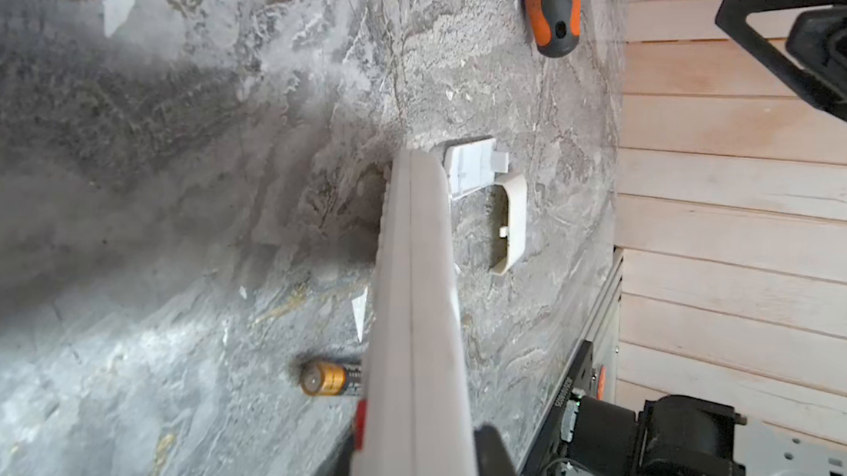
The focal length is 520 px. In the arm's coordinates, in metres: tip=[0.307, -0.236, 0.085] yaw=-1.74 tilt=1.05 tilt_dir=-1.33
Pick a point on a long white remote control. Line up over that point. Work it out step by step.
Long white remote control: pixel (415, 312)
Going straight down, the gripper lands at: (169, 361)
Offset right in the image ≈ 0.008 m
Offset up in the image ≈ 0.024 m
Image right, in the arm's axes = (cos(yaw), sin(yaw)) = (cos(-1.74), sin(-1.74)) = (-0.168, -0.986)
Image up, in the arm's axes = (-sin(yaw), cos(yaw)) = (0.986, -0.168)
Move = offset right × image right + offset up × image up = 0.008 × (-0.168, -0.986) + 0.024 × (0.986, -0.168) = (0.022, -0.012) m
New position = tip + move = (0.307, -0.236) + (0.022, -0.012) = (0.329, -0.248) m
Distance to move = √(0.022² + (-0.012)²) = 0.025 m
Already lined up (within 0.02 m)? 0.025 ≥ 0.02, so no
